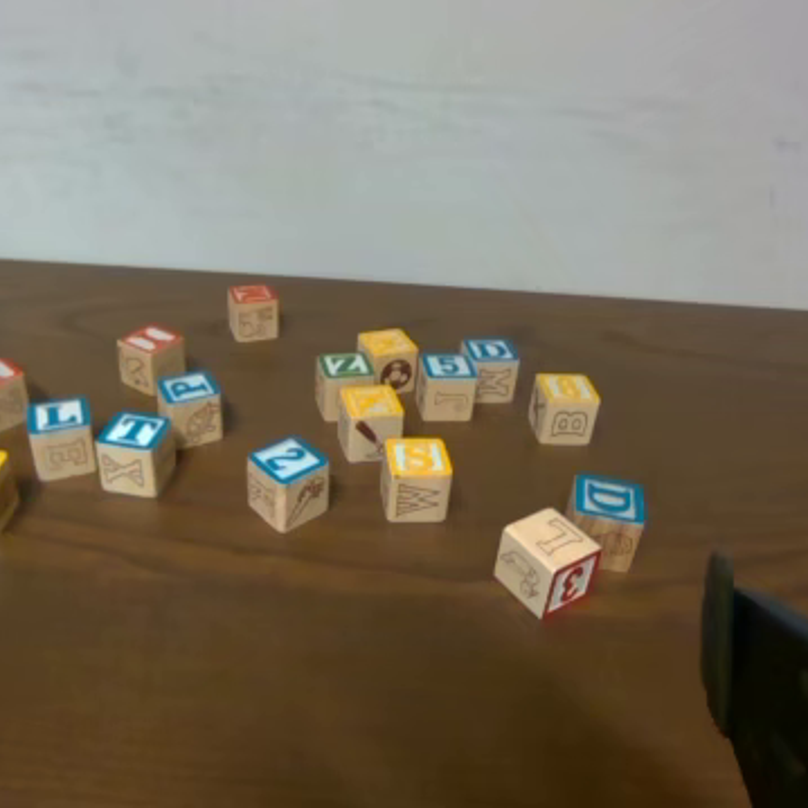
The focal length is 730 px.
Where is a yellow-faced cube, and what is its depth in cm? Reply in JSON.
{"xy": [566, 394], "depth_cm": 40.7}
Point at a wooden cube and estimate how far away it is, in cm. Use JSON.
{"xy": [545, 568], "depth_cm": 30.0}
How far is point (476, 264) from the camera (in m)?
0.605
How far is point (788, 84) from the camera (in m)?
0.517
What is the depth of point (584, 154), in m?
0.552
